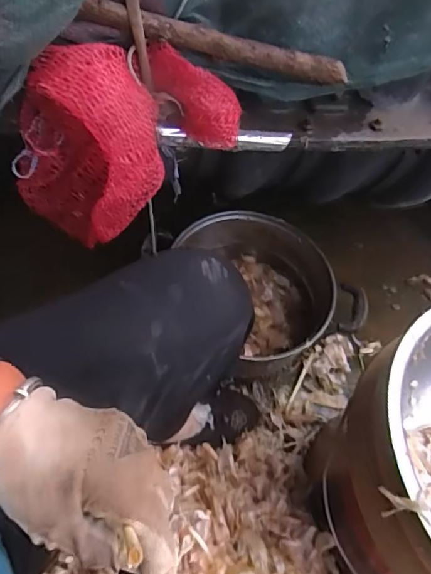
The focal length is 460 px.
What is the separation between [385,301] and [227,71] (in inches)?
25.62

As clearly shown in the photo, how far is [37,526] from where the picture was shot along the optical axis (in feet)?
0.864

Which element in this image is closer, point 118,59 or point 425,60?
point 118,59

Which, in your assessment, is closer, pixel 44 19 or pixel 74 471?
pixel 74 471

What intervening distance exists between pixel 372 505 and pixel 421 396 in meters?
0.130

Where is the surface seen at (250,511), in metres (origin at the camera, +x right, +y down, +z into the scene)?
(0.040, 0.285, 0.657)

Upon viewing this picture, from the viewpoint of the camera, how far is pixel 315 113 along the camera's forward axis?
516mm

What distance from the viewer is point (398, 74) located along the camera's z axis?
1.558ft

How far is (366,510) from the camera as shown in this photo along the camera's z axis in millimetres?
564

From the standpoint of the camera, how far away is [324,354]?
34.62 inches

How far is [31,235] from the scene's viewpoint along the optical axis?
87.7cm

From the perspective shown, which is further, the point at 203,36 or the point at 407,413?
the point at 407,413

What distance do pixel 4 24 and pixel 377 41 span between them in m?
0.364

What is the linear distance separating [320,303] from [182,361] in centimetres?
49.0

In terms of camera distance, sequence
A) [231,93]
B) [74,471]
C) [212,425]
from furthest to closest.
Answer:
[212,425], [231,93], [74,471]

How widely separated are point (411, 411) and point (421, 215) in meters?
0.770

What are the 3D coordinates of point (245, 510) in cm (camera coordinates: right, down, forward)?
(3.4, 28.4, 65.8)

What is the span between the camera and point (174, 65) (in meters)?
0.426

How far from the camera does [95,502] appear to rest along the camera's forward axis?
0.856 feet

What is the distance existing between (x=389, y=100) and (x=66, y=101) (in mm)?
368

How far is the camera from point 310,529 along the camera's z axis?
2.211 ft

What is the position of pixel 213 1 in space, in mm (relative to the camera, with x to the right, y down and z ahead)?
(-2, -289, 424)

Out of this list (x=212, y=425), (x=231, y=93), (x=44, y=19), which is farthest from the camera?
(x=212, y=425)
